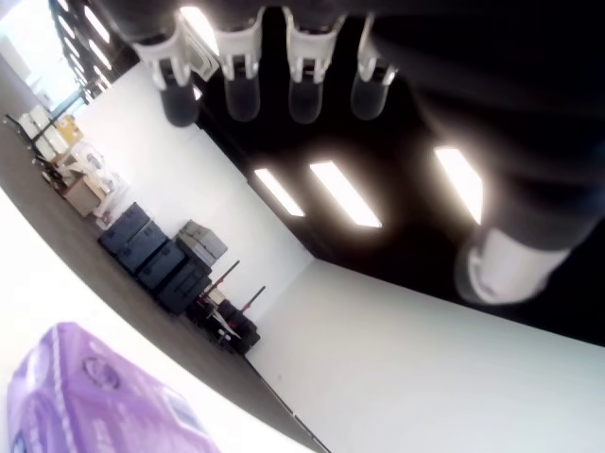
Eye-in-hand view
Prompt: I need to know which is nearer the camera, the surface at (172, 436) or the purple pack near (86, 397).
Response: The purple pack near (86, 397).

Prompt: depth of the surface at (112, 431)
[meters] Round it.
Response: 0.10 m.

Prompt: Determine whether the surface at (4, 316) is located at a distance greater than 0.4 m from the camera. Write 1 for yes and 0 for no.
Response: 0

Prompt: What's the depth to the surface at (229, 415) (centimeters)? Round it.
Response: 50 cm.

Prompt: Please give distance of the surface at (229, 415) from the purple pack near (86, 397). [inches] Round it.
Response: 17 in.

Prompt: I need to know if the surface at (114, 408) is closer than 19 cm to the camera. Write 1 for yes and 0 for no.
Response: 1

